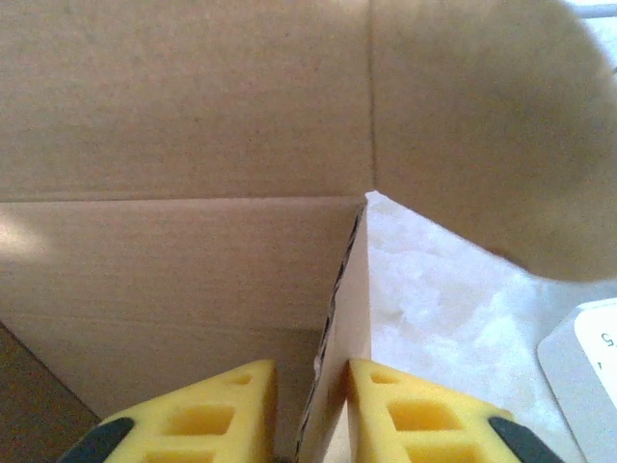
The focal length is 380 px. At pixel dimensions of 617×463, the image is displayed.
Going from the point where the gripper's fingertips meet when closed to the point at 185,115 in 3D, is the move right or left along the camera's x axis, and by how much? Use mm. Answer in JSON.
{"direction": "left", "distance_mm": 25}

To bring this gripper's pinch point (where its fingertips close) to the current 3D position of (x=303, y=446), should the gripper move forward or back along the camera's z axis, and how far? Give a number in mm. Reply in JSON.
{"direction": "back", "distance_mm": 20}

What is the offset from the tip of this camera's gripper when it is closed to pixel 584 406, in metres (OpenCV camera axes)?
(0.134, 0.048, 0.089)

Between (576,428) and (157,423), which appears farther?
(576,428)

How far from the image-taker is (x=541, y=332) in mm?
223

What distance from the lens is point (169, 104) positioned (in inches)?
2.92

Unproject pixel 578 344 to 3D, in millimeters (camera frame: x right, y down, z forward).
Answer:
(130, 53, 180)

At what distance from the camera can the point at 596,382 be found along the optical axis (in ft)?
0.567

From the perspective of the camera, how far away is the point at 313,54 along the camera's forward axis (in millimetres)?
64

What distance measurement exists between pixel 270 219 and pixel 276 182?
0.010 metres

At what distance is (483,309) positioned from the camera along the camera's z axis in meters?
0.234

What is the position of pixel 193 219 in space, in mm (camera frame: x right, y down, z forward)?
(-28, -4, 92)

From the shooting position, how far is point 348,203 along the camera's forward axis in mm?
81

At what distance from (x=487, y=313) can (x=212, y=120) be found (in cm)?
21.6

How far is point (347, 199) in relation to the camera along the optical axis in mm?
81

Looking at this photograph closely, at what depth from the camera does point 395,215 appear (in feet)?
0.923

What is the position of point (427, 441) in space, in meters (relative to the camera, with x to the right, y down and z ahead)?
(0.018, 0.032, 0.058)

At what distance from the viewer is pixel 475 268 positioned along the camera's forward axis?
0.822 feet

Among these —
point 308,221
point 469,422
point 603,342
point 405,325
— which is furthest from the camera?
point 405,325

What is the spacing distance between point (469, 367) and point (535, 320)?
5.2 centimetres

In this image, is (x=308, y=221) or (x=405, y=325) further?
(x=405, y=325)

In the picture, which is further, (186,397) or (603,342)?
(603,342)

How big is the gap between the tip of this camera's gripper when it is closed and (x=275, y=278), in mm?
27

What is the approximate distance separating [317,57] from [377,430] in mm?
63

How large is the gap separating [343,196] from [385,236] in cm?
19.7

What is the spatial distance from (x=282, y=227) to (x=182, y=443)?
0.048 m

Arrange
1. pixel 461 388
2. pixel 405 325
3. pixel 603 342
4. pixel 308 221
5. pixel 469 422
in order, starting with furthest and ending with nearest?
pixel 405 325 > pixel 461 388 > pixel 603 342 > pixel 308 221 > pixel 469 422
